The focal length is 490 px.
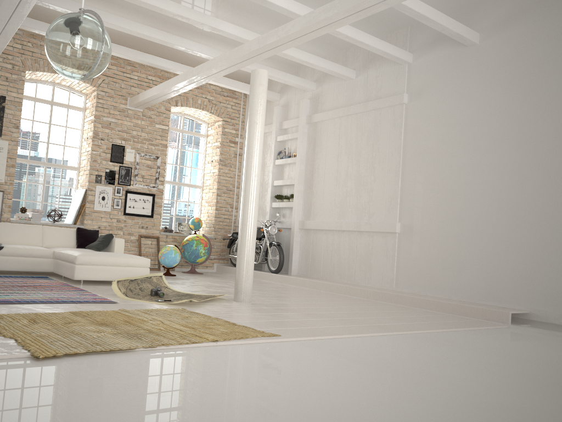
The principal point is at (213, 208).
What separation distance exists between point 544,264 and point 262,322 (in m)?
4.19

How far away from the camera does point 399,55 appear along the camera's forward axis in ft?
27.2

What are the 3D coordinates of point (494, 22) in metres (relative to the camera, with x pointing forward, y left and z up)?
(7.34, -4.22, 2.79)

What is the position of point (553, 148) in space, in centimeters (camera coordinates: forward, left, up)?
(651, -452, 80)

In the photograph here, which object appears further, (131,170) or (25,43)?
(131,170)

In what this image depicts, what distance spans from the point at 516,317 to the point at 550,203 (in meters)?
1.59

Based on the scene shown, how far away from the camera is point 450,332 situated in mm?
5387

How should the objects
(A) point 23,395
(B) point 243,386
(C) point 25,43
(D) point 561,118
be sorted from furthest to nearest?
(C) point 25,43 > (D) point 561,118 > (B) point 243,386 > (A) point 23,395

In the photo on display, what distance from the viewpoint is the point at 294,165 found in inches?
420

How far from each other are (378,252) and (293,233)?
6.75 feet

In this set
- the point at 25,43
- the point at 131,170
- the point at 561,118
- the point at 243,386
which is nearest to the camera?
the point at 243,386

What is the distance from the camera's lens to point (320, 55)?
33.5ft

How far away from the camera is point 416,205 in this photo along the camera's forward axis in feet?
26.7

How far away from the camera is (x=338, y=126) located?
31.9 feet

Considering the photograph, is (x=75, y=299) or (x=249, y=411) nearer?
(x=249, y=411)

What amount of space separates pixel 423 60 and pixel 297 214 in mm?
3755

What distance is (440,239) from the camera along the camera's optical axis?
7.71m

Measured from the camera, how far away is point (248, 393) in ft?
8.66

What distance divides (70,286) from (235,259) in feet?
18.4

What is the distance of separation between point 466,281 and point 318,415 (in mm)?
5902

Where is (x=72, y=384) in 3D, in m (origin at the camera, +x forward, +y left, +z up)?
(2.55, 0.74, -0.92)

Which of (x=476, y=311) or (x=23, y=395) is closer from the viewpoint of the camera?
(x=23, y=395)

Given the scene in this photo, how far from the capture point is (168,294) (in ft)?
21.3
